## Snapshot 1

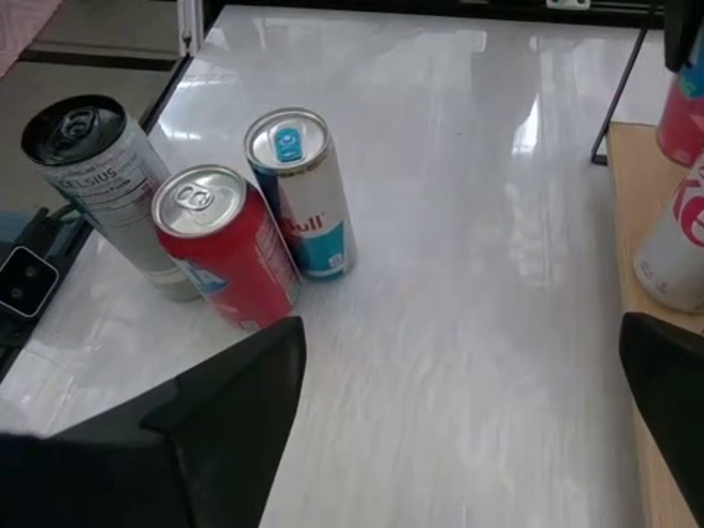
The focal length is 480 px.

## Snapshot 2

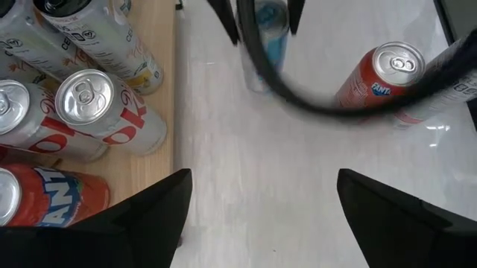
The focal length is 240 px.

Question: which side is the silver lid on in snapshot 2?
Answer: Right.

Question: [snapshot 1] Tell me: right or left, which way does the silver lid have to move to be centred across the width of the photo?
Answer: Right.

